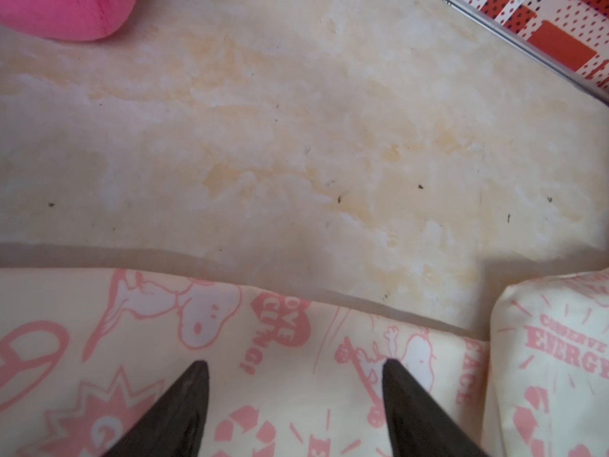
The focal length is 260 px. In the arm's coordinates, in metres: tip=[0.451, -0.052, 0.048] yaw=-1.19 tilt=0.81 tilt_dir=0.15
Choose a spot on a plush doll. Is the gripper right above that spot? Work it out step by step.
Plush doll: at (66, 20)
Where the gripper would land: (280, 362)
Error right in the picture: about -0.107 m
Error up in the picture: about 0.142 m
Picture right, in the arm's axes = (cos(yaw), sin(yaw)) = (cos(-1.19), sin(-1.19)) = (0.372, -0.928)
Picture up, in the arm's axes = (-sin(yaw), cos(yaw)) = (0.928, 0.372)
Move = error right * picture right + error up * picture up = -0.107 * (0.372, -0.928) + 0.142 * (0.928, 0.372) = (0.092, 0.152) m
Target = tip + move = (0.451, -0.052) + (0.092, 0.152) = (0.543, 0.100) m
Distance to move = sqrt(0.092^2 + 0.152^2) = 0.178 m
Lined up (within 0.02 m)? 0.178 >= 0.02, so no
